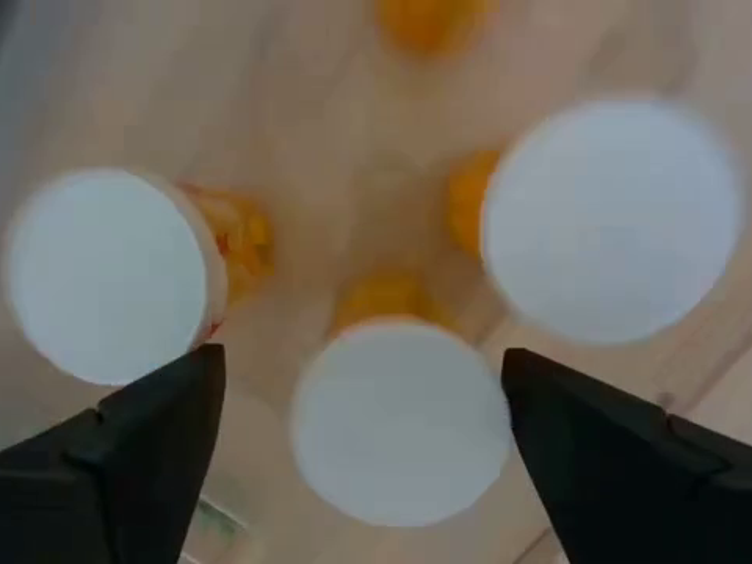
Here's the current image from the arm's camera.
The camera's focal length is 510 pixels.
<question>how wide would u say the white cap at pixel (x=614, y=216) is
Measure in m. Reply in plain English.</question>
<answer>From the image, the width of the white cap at pixel (x=614, y=216) is estimated at 0.043m.</answer>
